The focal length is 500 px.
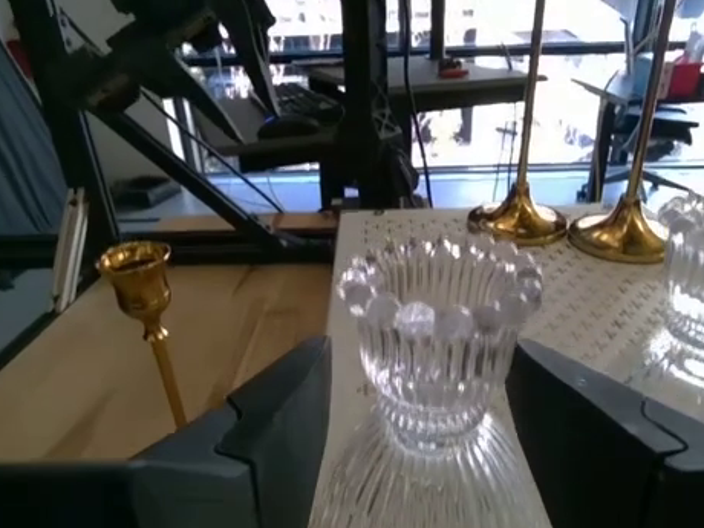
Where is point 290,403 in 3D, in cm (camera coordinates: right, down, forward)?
(-0.9, 2.0, 7.3)

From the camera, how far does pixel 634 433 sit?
0.061 meters

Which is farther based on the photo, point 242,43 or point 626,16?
point 626,16

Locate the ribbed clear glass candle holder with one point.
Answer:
(435,348)

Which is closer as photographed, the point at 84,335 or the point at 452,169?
the point at 84,335

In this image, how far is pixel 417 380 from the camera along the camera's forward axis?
95 mm

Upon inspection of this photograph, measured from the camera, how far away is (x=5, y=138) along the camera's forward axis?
2.640 m

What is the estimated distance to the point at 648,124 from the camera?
274 mm

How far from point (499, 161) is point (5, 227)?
293.5cm

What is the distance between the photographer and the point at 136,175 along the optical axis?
3553 mm

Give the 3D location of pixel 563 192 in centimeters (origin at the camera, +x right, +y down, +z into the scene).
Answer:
(138.1, -46.8, 314.0)

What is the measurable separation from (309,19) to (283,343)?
129.06 inches

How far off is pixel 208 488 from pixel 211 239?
2.212 ft

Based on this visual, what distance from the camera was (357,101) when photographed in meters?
0.558

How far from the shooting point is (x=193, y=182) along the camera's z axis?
0.612m

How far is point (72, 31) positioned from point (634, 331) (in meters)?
0.627

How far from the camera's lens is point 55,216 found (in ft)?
9.763

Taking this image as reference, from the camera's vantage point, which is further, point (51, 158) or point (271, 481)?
point (51, 158)
